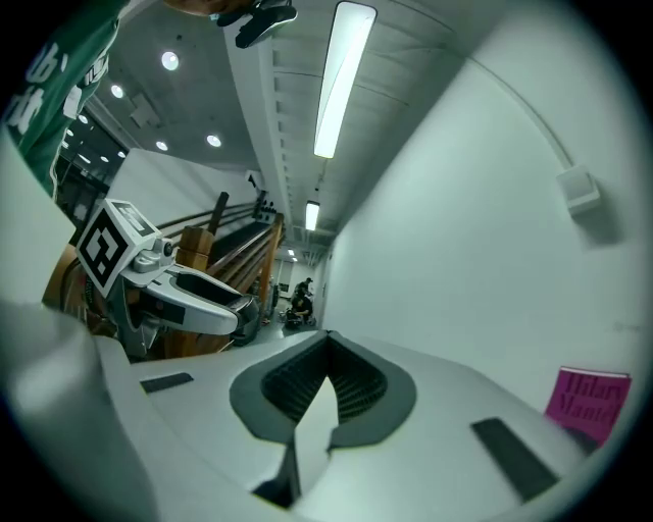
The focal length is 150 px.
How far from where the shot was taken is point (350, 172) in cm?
186.4

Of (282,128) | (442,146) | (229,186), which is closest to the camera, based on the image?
(442,146)

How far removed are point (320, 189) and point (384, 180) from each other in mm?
1368

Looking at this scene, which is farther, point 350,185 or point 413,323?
point 350,185

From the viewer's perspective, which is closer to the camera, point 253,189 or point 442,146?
point 442,146

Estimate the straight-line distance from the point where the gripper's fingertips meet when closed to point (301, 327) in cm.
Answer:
375.5

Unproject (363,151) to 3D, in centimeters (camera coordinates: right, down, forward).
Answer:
(40.7, -119.1, 147.0)

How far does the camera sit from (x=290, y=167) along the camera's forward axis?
194.6cm

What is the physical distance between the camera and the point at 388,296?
861mm

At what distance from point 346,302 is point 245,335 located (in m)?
1.55

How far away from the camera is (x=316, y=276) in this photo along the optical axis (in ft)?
13.88

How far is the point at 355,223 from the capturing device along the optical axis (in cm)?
197.8

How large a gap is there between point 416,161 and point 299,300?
11.871 feet

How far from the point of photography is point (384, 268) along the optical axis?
0.98 meters

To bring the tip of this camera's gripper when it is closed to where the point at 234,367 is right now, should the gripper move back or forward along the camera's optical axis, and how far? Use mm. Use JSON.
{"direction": "back", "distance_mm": 60}

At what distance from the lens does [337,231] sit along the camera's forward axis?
343.4 cm

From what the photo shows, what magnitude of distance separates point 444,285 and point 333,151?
1.31m

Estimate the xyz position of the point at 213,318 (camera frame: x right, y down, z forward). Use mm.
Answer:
(-109, 58, 122)

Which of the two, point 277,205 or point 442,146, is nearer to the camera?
point 442,146

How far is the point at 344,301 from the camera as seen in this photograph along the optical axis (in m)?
1.78

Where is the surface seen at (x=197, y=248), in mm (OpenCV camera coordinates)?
(-880, -71, 858)

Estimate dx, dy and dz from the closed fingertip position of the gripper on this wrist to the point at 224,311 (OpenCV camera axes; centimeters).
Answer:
(-9.5, 0.0, 2.6)

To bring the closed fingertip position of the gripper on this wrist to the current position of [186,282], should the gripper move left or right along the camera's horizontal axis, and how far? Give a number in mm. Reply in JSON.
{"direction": "left", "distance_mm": 174}

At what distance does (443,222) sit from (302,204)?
278.8cm

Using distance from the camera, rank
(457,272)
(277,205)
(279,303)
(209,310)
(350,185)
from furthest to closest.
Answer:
1. (279,303)
2. (277,205)
3. (350,185)
4. (457,272)
5. (209,310)

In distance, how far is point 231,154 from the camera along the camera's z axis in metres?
2.57

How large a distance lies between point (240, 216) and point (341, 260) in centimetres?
330.1
